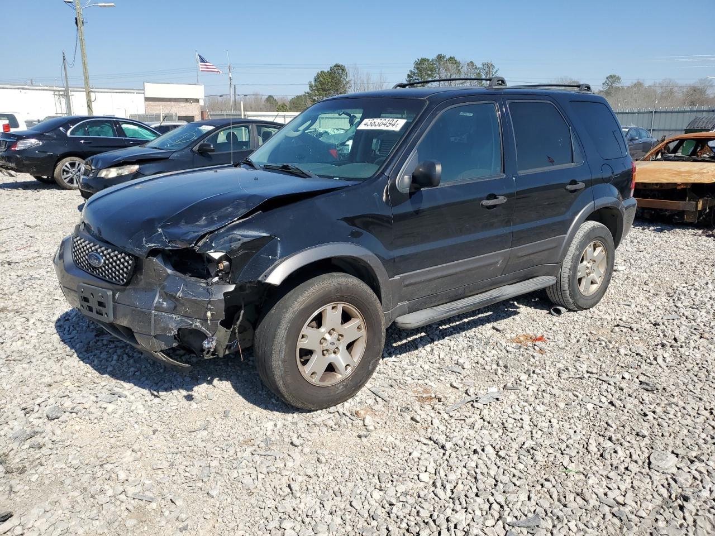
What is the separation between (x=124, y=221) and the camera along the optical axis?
351 cm

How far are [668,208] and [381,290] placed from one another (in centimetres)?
735

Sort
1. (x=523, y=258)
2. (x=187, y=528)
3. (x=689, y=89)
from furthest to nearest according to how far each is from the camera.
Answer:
(x=689, y=89) > (x=523, y=258) > (x=187, y=528)

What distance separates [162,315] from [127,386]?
3.55ft

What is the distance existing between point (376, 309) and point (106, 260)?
67.5 inches

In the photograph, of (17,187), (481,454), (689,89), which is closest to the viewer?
(481,454)

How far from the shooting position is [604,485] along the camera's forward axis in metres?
2.99

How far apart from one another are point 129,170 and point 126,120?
16.9 ft

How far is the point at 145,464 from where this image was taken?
3154 millimetres

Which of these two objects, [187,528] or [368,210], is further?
[368,210]

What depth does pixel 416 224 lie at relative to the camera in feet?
13.0

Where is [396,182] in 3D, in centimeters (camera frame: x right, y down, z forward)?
(26, -58, 383)

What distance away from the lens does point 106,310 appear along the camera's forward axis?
3.40 meters

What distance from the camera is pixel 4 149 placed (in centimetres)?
1245

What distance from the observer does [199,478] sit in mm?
3064

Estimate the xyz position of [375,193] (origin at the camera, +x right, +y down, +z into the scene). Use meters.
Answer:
(0.12, -0.49, 3.75)

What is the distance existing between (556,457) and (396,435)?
0.92 m

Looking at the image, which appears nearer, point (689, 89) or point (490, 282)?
point (490, 282)

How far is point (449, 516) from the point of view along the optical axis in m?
2.77

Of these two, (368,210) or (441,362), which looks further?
(441,362)

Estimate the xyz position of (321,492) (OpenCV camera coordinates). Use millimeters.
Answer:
(-187, 1165, 2963)

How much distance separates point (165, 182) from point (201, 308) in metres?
1.37

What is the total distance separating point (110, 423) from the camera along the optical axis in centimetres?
354
